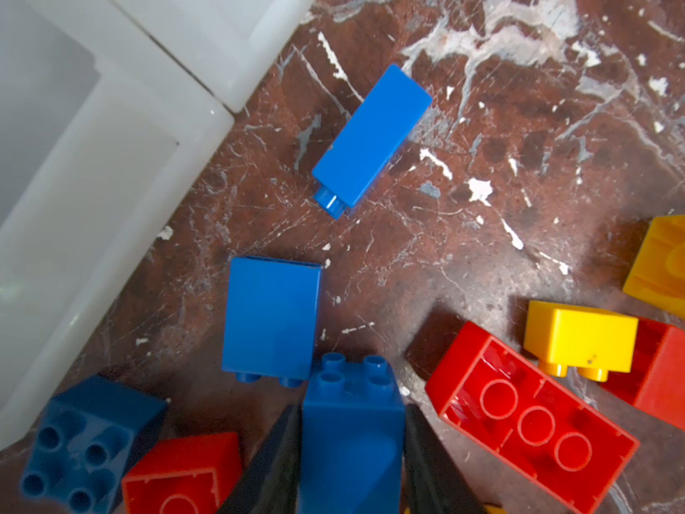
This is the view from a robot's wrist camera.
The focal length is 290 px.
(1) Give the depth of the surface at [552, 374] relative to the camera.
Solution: about 11 cm
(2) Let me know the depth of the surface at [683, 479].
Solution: about 12 cm
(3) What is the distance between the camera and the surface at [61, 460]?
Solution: about 10 cm
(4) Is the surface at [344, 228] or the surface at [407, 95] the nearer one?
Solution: the surface at [407, 95]
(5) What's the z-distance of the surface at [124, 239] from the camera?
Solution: about 9 cm
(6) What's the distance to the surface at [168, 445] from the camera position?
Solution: about 11 cm
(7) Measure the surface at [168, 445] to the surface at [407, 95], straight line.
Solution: about 14 cm
